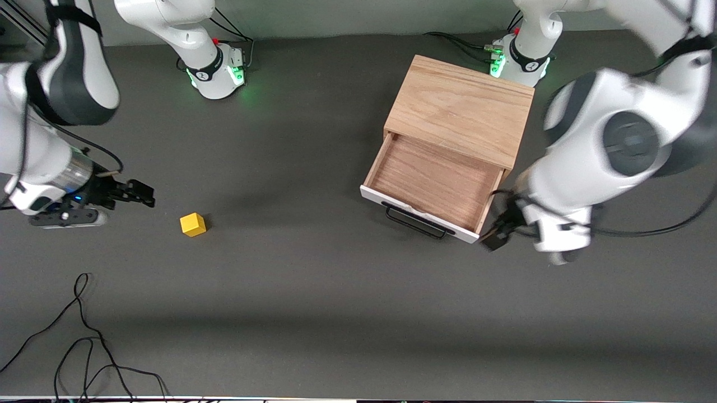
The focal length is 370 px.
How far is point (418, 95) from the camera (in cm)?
98.6
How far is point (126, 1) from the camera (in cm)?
92.0
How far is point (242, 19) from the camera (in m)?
1.288
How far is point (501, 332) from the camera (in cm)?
96.7
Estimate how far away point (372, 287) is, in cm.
102.2
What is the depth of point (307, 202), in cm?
112.2
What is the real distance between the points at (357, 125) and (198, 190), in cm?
54.9
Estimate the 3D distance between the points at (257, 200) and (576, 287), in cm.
94.7
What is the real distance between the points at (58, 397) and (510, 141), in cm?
135.3
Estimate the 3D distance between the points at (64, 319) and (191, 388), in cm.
42.8
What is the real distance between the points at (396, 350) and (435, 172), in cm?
48.9
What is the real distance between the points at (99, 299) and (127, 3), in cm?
80.1
